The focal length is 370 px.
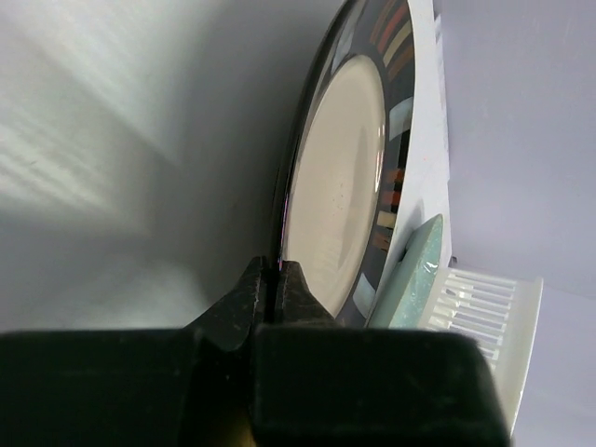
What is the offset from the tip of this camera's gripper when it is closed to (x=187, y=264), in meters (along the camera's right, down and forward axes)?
(-0.038, -0.001, 0.005)

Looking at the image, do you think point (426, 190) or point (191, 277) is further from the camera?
point (426, 190)

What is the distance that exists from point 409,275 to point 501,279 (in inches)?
11.44

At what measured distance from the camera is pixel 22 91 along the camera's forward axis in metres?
0.093

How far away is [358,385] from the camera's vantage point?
0.103 ft

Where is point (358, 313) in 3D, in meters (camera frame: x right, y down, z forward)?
(0.050, 0.064, 0.273)

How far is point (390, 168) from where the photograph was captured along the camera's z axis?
0.895 ft

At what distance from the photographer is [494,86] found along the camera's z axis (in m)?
0.447

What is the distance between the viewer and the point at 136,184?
0.126 m

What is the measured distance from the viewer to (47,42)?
9.5cm

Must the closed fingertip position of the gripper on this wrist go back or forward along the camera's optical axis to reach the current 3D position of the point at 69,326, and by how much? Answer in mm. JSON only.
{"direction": "back", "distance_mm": 33}

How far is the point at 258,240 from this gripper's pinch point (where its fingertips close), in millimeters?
45

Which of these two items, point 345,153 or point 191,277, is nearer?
point 191,277

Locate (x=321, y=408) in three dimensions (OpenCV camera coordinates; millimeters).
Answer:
(3, 15, 30)

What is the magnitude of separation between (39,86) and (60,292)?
0.197ft

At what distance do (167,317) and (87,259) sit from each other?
0.046 meters

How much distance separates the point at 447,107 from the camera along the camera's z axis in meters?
0.510

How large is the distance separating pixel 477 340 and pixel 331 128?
45.8cm

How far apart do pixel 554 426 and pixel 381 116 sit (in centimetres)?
88.3

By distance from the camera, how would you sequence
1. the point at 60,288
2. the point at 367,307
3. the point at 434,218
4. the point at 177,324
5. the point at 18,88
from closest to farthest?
the point at 18,88, the point at 60,288, the point at 177,324, the point at 367,307, the point at 434,218

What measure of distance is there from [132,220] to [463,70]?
18.03 inches

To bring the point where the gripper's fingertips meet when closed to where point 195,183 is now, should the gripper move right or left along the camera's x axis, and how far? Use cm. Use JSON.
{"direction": "left", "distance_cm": 3.3}

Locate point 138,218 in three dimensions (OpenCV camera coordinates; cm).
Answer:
(-5.4, -0.3, 12.9)

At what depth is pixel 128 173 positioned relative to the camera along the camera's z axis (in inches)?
4.81

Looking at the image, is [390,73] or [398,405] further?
[390,73]

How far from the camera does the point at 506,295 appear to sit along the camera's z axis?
0.565m

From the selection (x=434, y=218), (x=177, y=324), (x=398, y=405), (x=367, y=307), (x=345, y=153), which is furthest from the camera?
(x=434, y=218)
